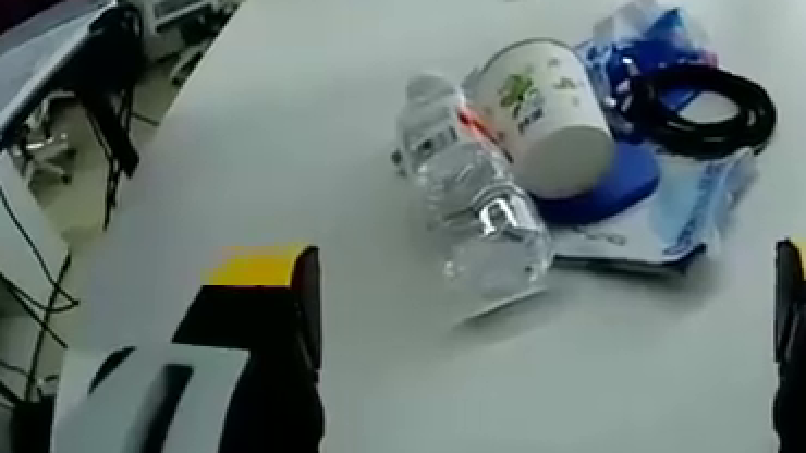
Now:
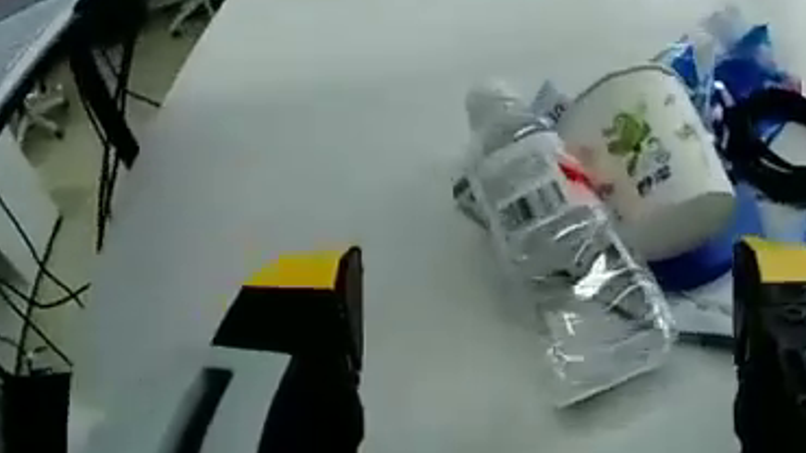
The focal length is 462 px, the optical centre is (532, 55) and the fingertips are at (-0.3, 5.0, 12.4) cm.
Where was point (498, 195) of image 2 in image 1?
[411, 142]
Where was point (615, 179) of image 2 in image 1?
[506, 127]
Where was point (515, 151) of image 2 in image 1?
[427, 109]
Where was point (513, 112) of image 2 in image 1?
[438, 88]
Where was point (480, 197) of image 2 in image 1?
[404, 153]
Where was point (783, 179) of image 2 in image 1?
[685, 136]
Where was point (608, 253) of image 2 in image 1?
[505, 196]
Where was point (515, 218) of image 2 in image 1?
[419, 156]
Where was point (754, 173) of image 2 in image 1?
[660, 133]
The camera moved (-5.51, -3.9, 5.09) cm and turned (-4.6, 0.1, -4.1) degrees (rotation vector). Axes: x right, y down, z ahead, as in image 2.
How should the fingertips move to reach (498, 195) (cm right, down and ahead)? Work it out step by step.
In image 1: (411, 142)
Lens distortion: small
With the camera's turn undone = (411, 142) rotated by (4.6, -0.1, 4.1) degrees = (407, 95)
Disparity in y = 95 - 195 = -100 px
Pixels from centre = 95 - 55 = 40 px
Depth = (focal length * move down - pixels from centre * move ahead) / disparity = (462 * (-3.9) - 40 * 5.09) / (-100) = (-1801.8 - 203.6) / (-100) = -2005.4 / (-100) = 20.1 cm
Right of the camera = (x - centre x) * depth / focal length = (498 - 532) * 20.1 / 462 = -1.5 cm
Down from the camera = (y - centre y) * depth / focal length = (195 - 55) * 20.1 / 462 = 6.1 cm
Offset = (right, down, depth) - fingertips = (-1.5, 6.1, 20.1) - (-0.3, 5.0, 12.4) = (-1.2, 1.1, 7.7) cm
Between the fingers? no
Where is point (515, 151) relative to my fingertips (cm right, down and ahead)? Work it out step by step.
In image 1: (427, 109)
Lens distortion: small
With the camera's turn undone = (427, 109) rotated by (4.6, -0.1, 4.1) degrees = (424, 64)
Disparity in x = 424 - 515 = -91 px
Pixels from centre = 424 - 532 = -108 px
Depth = (focal length * move right - pixels from centre * move ahead) / disparity = (462 * (-5.51) - (-108) * 5.09) / (-91) = (-2545.62 - (-549.72)) / (-91) = -1995.9 / (-91) = 21.9 cm
Right of the camera = (x - centre x) * depth / focal length = (515 - 532) * 21.9 / 462 = -0.8 cm
Down from the camera = (y - centre y) * depth / focal length = (151 - 55) * 21.9 / 462 = 4.6 cm
Offset = (right, down, depth) - fingertips = (-0.8, 4.6, 21.9) - (-0.3, 5.0, 12.4) = (-0.5, -0.4, 9.5) cm
Between the fingers? no
